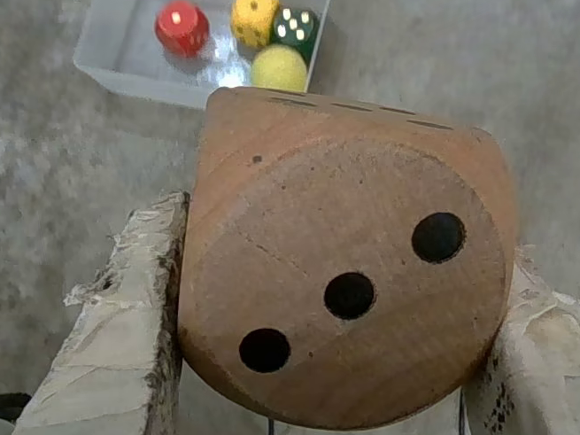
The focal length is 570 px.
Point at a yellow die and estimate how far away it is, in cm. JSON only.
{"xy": [254, 5], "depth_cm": 64.7}
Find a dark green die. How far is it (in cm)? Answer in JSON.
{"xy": [294, 23], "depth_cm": 63.8}
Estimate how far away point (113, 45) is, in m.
0.713
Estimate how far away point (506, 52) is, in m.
0.664
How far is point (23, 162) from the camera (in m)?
0.696
